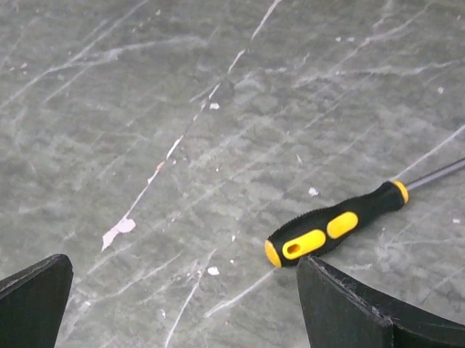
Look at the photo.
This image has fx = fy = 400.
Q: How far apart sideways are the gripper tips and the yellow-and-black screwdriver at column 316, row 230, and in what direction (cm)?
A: 8.1 centimeters to the right
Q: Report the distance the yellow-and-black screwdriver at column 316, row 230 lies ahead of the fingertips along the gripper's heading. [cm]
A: 7.5 centimeters
